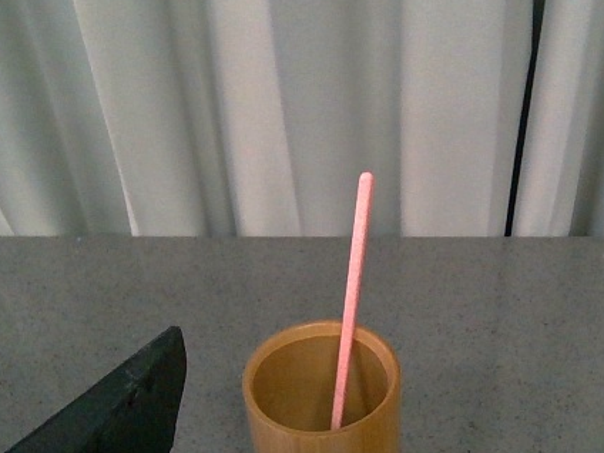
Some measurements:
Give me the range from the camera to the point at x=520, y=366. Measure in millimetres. Roughly 465 millimetres.
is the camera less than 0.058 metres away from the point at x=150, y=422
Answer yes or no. No
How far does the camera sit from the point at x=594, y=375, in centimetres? Its depth is about 44.8 centimetres.
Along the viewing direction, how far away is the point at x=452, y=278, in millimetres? That's 587 millimetres.
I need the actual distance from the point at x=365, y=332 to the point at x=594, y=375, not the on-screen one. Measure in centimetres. Straight line: 25.2 centimetres.
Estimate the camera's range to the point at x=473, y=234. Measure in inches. Maybe 25.8 inches.
